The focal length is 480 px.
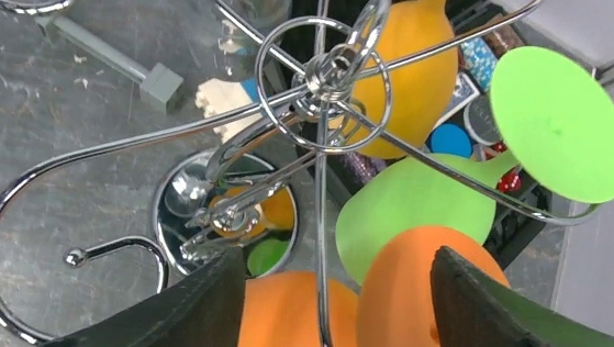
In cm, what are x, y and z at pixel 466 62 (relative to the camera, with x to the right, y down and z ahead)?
(18.4, -12.8, 54.2)

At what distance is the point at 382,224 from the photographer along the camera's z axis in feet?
0.90

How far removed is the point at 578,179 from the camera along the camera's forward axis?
0.594 feet

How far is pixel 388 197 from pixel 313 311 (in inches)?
3.32

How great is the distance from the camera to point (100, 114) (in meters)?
0.48

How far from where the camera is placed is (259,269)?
46.3 cm

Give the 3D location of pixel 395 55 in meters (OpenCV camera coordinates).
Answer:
(0.049, -0.065, 0.263)

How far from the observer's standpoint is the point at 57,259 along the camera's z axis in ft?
1.42

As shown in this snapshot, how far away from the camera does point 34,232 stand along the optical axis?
1.427 feet

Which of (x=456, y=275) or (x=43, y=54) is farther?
(x=43, y=54)

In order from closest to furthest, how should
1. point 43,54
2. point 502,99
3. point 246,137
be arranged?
point 502,99 → point 246,137 → point 43,54

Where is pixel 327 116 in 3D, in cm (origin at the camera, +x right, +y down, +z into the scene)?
(0.8, -2.2, 18.5)

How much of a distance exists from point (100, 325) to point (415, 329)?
100 millimetres

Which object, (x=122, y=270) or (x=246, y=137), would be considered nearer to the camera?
(x=246, y=137)

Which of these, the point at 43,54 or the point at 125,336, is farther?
the point at 43,54

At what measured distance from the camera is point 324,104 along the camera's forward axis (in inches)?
7.21

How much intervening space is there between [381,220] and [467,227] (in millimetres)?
51

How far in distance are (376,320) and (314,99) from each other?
86 mm

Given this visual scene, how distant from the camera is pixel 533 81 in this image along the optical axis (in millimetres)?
196

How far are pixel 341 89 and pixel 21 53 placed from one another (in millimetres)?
418

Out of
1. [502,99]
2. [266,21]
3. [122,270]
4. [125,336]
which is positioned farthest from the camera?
[122,270]

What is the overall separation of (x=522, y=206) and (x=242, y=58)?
7.99 inches

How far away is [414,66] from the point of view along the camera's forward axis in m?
0.26
